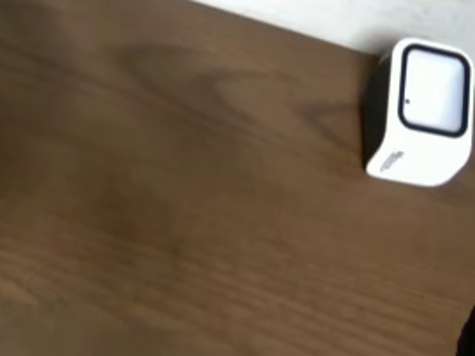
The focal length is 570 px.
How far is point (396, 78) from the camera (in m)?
0.535
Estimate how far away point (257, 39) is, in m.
0.625
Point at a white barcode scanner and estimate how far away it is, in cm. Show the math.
Position in the image: (419, 92)
Edge pixels: (414, 183), (421, 39)
Apparent size = sqrt((421 - 414)**2 + (183 - 39)**2) = 144 px
Physical size ~ 14.0 cm
Distance = focal length * physical size / apparent size = 570 * 14.0 / 144 = 55.4 cm
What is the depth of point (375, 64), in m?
0.644
